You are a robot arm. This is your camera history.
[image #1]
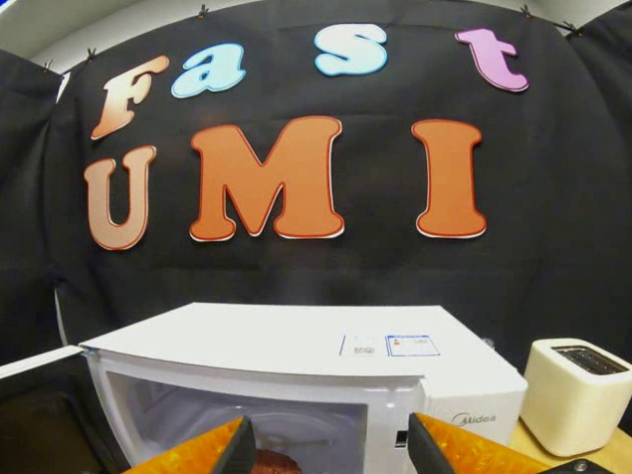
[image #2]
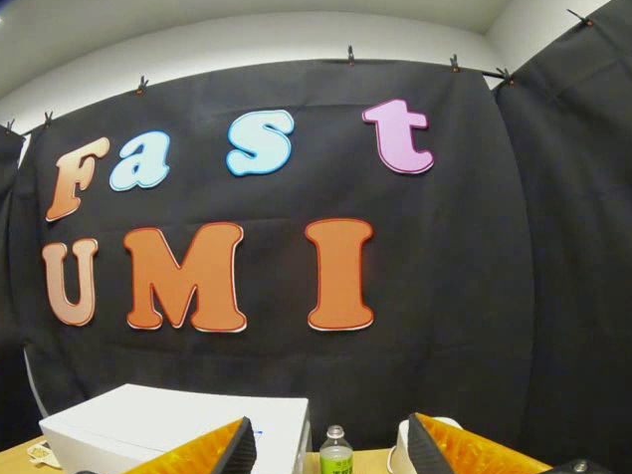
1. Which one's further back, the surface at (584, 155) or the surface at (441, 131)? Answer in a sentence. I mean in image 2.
That would be the surface at (441, 131).
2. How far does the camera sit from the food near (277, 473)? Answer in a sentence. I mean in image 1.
The camera is 27.1 cm from the food near (277, 473).
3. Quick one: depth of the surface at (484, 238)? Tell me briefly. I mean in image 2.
Roughly 80.4 cm.
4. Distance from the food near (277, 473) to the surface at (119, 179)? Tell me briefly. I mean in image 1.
Somewhere around 91.3 cm.
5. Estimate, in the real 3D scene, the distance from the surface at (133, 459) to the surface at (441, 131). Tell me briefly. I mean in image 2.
Looks like 112.6 cm.
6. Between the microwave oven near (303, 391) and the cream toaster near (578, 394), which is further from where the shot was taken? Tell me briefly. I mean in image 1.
Looks like the cream toaster.
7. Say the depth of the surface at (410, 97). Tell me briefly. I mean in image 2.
Looks like 93.1 cm.
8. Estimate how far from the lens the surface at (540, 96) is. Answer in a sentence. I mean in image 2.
The depth is 75.9 cm.
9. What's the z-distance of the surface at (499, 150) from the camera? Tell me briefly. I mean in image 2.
Roughly 86.8 cm from the viewpoint.
